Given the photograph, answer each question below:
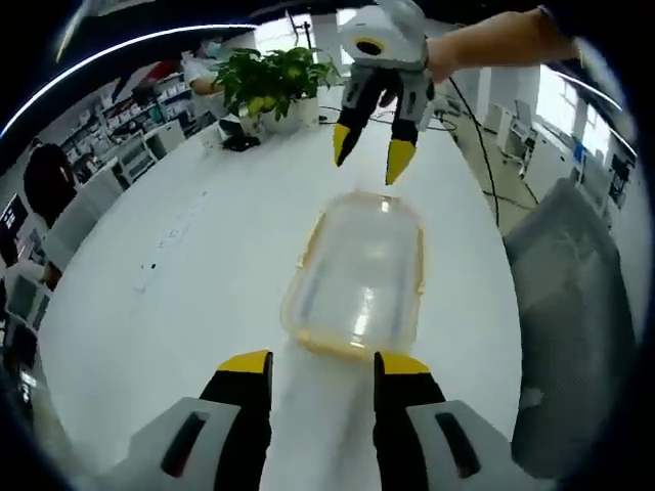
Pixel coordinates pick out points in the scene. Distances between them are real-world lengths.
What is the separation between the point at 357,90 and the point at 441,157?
1.294 feet

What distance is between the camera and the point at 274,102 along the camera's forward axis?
478 millimetres

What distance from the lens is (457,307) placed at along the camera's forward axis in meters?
0.222

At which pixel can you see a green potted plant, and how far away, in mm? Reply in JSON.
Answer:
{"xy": [268, 74], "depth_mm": 435}

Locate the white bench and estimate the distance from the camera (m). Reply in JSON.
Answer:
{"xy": [194, 276], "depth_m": 0.282}

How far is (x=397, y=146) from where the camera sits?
0.591ft

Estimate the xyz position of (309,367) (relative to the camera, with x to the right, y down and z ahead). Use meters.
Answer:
(-0.015, 0.116, 0.198)

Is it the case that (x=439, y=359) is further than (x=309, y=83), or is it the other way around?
(x=309, y=83)

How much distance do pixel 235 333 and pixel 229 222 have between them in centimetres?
20.5

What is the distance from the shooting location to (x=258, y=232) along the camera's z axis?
32.8 centimetres

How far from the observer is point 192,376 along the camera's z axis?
0.616ft

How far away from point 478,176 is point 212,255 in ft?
8.051

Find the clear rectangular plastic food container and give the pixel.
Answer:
(360, 274)

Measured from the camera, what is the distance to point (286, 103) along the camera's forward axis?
50.8cm

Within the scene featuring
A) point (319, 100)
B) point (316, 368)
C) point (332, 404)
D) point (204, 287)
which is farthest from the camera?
point (319, 100)

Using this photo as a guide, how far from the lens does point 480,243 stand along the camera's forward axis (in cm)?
27.9

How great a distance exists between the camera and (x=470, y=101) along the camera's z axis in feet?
9.732

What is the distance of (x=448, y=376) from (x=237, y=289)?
0.894 ft

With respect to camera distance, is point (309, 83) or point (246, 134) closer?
point (309, 83)

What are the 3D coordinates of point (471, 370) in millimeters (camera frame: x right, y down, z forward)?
(162, 129, 171)
